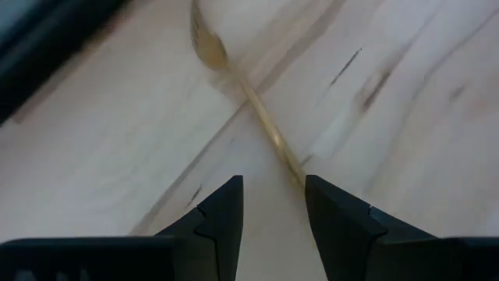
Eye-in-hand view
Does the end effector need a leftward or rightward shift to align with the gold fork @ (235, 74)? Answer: left
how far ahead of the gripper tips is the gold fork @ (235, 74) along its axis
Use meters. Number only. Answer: 0.04
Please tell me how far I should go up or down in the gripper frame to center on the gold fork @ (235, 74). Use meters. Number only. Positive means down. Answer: -0.04
